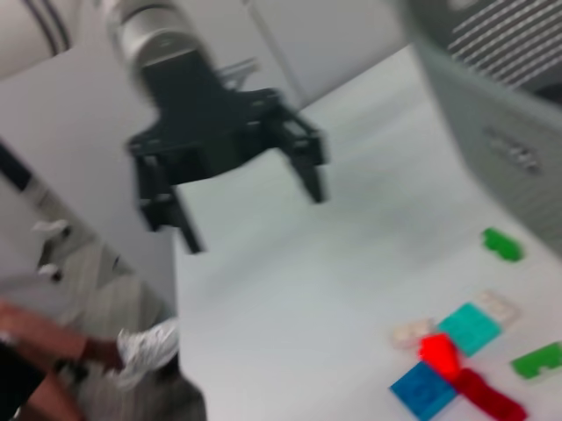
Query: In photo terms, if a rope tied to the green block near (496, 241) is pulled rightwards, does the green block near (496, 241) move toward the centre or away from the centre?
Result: Away from the centre.
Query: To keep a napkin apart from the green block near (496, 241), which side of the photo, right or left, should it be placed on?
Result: Left.
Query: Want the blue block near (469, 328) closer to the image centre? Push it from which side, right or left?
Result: Right.
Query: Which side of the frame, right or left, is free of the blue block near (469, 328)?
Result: Left.
